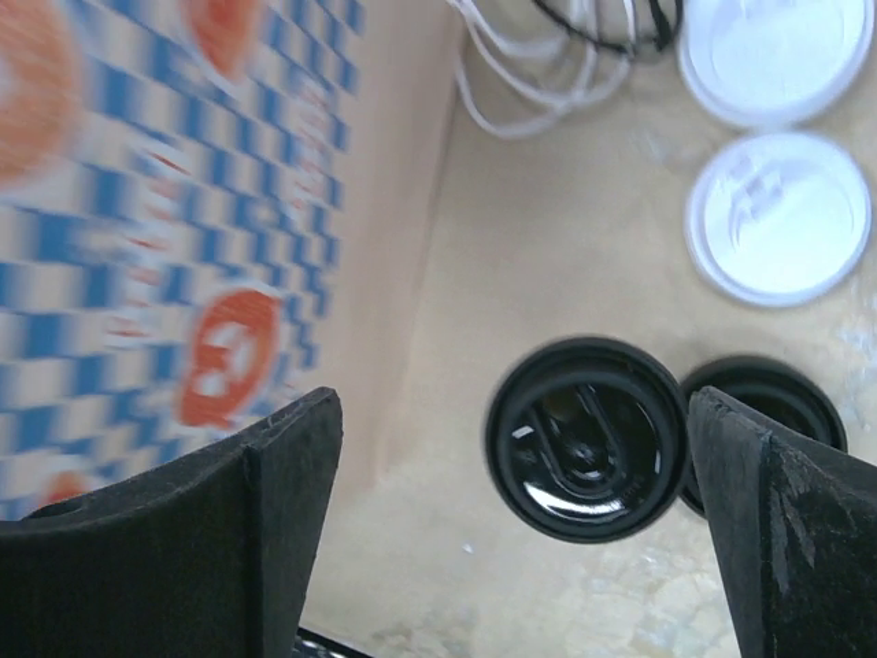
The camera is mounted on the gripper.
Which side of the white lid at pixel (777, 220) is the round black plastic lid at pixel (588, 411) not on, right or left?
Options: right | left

right

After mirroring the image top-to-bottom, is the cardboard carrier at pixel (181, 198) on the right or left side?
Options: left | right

left

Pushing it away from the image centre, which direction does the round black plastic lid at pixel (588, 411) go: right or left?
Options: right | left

right

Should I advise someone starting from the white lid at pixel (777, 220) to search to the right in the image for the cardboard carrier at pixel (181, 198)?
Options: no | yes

no

